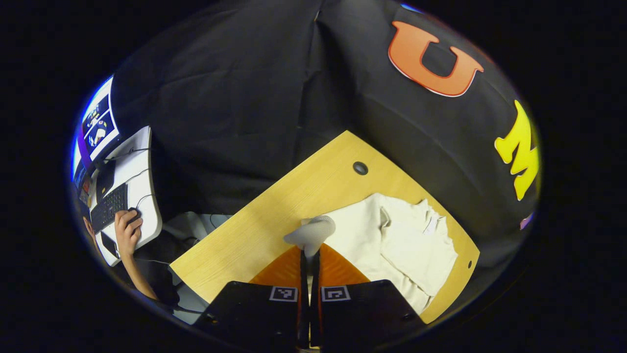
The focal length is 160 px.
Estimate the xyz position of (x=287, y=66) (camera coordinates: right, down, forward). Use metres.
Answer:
(-0.093, -0.472, 0.426)

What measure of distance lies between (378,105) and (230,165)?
0.805 meters

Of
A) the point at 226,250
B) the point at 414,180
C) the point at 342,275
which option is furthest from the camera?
the point at 414,180

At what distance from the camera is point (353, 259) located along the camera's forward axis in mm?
277

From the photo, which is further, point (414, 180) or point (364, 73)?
point (414, 180)

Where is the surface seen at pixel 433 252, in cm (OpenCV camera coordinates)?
(37.8, 25.7, 32.6)

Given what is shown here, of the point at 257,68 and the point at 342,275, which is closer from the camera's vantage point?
the point at 342,275

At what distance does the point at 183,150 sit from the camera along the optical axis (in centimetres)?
60.0

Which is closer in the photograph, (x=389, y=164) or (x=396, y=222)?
(x=396, y=222)

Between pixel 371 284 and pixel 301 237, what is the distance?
0.079 m

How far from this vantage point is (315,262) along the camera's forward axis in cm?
10.8

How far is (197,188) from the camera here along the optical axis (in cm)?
84.6

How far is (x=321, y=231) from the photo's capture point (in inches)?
5.41

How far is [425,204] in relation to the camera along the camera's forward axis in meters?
0.435

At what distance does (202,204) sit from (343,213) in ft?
3.366

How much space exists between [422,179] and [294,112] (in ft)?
2.038

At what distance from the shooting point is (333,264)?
0.331 feet

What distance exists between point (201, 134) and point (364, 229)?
2.586 ft

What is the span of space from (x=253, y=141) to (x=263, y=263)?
2.165 feet

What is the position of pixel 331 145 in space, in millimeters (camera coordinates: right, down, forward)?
(66, -132, 517)

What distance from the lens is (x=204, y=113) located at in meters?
0.495

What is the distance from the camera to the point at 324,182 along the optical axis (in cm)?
41.7

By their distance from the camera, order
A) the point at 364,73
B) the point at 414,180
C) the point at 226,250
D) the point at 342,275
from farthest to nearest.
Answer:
the point at 414,180 > the point at 364,73 > the point at 226,250 > the point at 342,275
